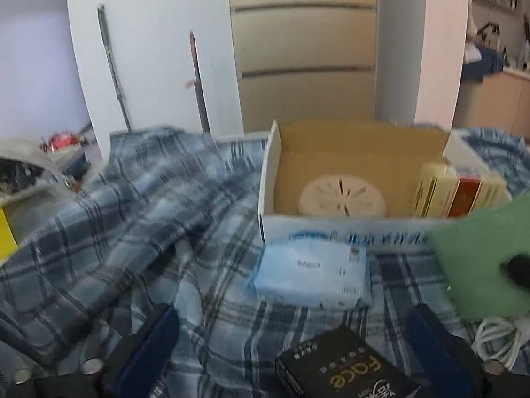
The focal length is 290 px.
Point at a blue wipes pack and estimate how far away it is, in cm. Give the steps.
Location: (312, 274)
Edges: (259, 268), (365, 277)
Apparent span = sqrt((365 - 259)^2 + (277 - 268)^2) = 106 px
True span ≈ 7.1 cm
Depth = focal length * true span / apparent span = 290 * 7.1 / 106 = 19.4 cm
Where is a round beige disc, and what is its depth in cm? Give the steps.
Location: (343, 198)
Edges: (300, 195), (383, 196)
Apparent span = sqrt((383 - 300)^2 + (196 - 195)^2) = 83 px
True span ≈ 7.8 cm
Depth = focal length * true span / apparent span = 290 * 7.8 / 83 = 27.3 cm
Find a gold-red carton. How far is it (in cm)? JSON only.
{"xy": [458, 191], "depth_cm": 22.6}
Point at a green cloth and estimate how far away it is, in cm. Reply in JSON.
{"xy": [500, 250], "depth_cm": 14.7}
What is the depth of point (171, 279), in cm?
21.0
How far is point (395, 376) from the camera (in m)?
0.123
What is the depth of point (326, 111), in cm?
104.9
